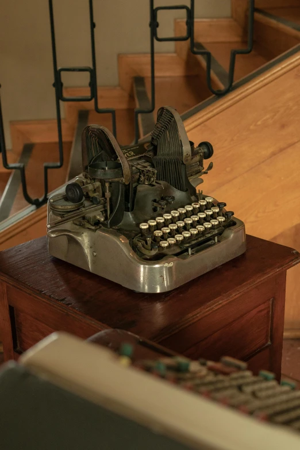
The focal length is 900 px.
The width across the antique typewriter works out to 0.41 metres.
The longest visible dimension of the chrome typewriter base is 0.41 metres.
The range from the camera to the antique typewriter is 2.06 metres.
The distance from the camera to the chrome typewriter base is 1.91 metres.
